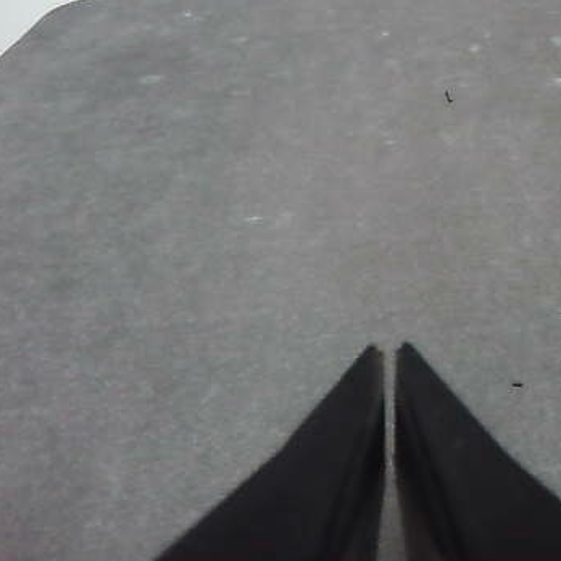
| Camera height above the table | 21cm |
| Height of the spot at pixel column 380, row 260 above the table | 0cm |
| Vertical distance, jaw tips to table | 12cm |
